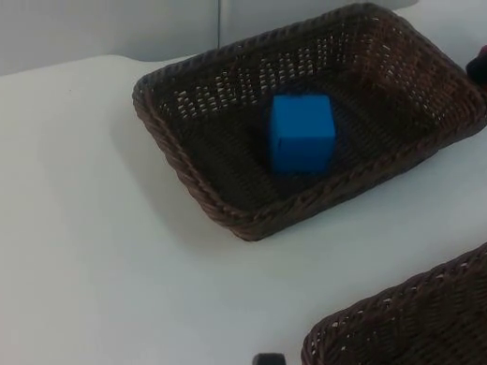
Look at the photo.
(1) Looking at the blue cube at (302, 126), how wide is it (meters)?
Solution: 0.055 meters
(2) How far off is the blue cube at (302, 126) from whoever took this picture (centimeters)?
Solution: 49.5 centimeters
